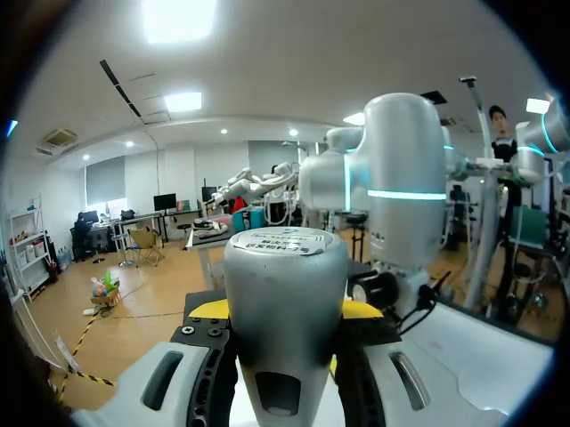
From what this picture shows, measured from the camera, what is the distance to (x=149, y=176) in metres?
3.751

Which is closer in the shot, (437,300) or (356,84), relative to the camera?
(437,300)

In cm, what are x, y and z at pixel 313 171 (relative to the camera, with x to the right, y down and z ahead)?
(3.6, -7.5, 28.1)

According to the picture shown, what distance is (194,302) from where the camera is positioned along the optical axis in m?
0.507

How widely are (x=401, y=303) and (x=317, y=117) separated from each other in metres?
4.400

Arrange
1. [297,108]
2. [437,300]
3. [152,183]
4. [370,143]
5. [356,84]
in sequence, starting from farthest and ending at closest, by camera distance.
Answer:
1. [152,183]
2. [297,108]
3. [356,84]
4. [437,300]
5. [370,143]

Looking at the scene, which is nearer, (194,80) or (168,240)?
(194,80)

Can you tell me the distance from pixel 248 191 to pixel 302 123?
10.377 ft

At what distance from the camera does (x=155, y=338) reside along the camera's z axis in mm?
1063

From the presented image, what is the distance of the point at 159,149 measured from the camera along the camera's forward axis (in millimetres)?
3790

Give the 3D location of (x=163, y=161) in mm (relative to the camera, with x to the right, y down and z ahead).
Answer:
(-3240, -1512, 3889)

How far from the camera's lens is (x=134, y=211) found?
3.626 metres

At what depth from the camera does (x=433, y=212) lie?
0.150 meters

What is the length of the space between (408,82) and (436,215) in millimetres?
3060

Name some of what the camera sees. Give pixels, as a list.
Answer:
- grey inspection probe (283, 294)

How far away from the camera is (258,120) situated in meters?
3.494

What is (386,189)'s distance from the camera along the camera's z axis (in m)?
0.170

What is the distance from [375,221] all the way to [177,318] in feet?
6.339
